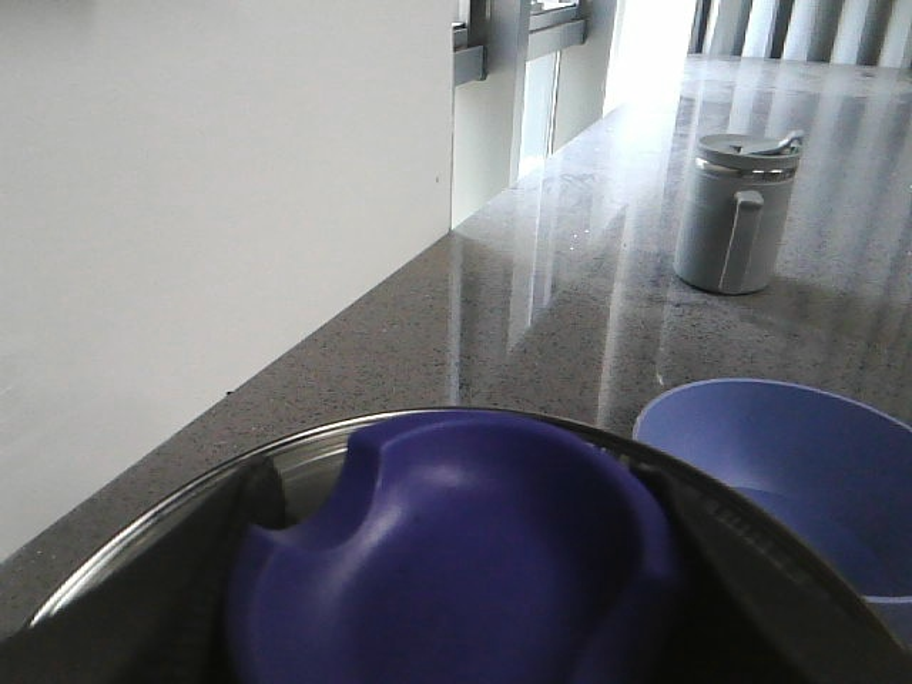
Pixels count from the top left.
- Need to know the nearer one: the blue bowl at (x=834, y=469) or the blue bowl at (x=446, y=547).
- Between the blue bowl at (x=834, y=469) and the blue bowl at (x=446, y=547), the one closer to the camera is the blue bowl at (x=446, y=547).
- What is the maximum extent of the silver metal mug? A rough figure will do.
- The overall length of the silver metal mug works out to 143 millimetres.
